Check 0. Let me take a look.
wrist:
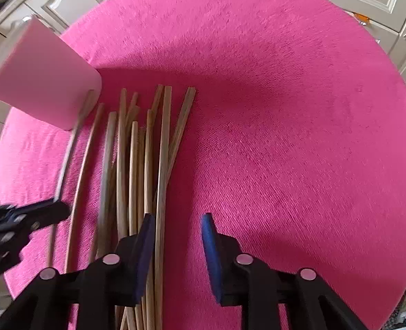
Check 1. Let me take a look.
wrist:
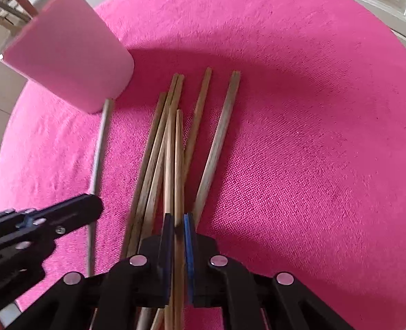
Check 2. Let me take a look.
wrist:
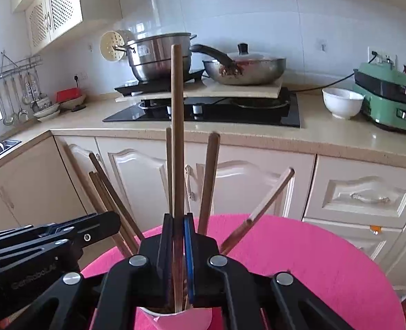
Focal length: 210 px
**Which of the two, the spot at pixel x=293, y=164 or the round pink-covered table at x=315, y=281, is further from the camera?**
spot at pixel x=293, y=164

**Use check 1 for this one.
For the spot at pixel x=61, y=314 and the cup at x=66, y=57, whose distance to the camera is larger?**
cup at x=66, y=57

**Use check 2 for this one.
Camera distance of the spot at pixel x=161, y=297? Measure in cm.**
6.2

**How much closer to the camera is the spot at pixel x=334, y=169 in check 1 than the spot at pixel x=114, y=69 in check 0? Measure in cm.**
7.2

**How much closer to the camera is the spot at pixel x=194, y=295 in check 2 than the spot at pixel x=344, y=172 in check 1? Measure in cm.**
5.3

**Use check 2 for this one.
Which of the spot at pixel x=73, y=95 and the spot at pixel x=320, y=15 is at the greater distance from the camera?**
spot at pixel x=73, y=95

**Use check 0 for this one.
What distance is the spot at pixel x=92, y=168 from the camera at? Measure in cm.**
17.0

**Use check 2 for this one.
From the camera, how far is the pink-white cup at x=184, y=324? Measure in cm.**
16.8

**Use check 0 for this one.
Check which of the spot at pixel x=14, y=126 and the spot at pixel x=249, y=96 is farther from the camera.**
spot at pixel x=14, y=126

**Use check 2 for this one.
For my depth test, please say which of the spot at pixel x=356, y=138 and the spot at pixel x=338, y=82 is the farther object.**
spot at pixel x=338, y=82

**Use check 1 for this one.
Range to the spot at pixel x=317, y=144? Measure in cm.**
12.6

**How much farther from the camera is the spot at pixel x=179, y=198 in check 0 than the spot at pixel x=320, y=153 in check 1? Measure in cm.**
2.3

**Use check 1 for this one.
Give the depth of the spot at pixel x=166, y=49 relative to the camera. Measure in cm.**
17.3

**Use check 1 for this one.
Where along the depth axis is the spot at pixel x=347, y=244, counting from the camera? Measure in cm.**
10.6

